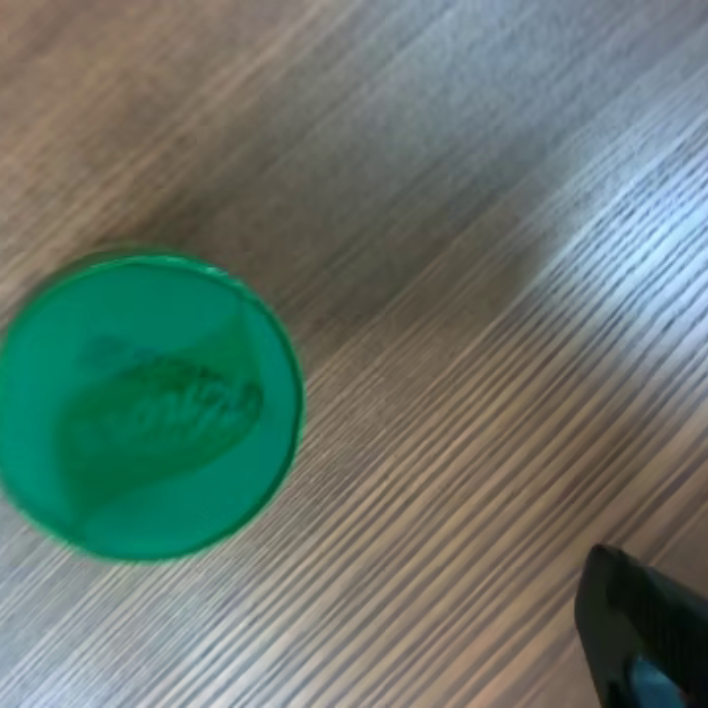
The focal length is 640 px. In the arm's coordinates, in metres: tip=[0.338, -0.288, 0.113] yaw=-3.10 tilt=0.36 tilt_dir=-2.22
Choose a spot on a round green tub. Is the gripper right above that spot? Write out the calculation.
Round green tub: at (146, 402)
Where the gripper would land: (207, 475)
Error right in the image ≈ -0.012 m
Error up in the image ≈ 0.017 m
Image right, in the arm's axes = (cos(yaw), sin(yaw)) = (cos(-3.10), sin(-3.10)) = (-0.999, -0.042)
Image up, in the arm's axes = (-sin(yaw), cos(yaw)) = (0.042, -0.999)
Move = error right × image right + error up × image up = -0.012 × (-0.999, -0.042) + 0.017 × (0.042, -0.999) = (0.013, -0.016) m
Target = tip + move = (0.338, -0.288) + (0.013, -0.016) = (0.351, -0.304) m
Distance to move = √(0.013² + (-0.016)²) = 0.021 m
Lined up (within 0.02 m)? 0.021 ≥ 0.02, so no
